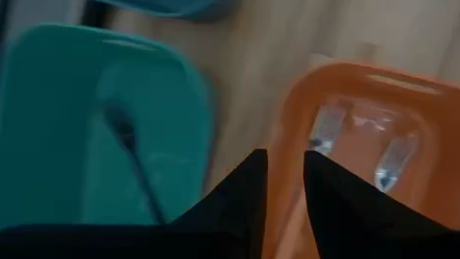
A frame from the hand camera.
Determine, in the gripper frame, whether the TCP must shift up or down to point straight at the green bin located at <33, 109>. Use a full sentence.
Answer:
To aim directly at the green bin located at <33, 109>, the end effector must shift, in its own frame, down.
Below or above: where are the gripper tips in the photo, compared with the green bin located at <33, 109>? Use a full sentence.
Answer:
The gripper tips appear below the green bin located at <33, 109> in the photo.
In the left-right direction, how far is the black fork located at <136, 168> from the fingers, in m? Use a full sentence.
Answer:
The lateral move that lines the hand up with the black fork located at <136, 168> is 0.165 m to the left.
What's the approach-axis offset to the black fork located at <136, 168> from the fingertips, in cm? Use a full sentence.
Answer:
The along-axis distance from the fingertips to the black fork located at <136, 168> works out to 24.4 cm.
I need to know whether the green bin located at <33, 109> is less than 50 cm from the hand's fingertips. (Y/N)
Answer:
Y
